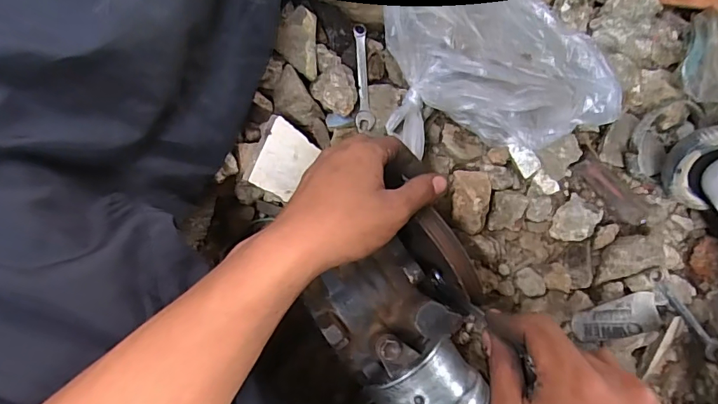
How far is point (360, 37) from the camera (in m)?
0.455
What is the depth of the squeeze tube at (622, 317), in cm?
49.8
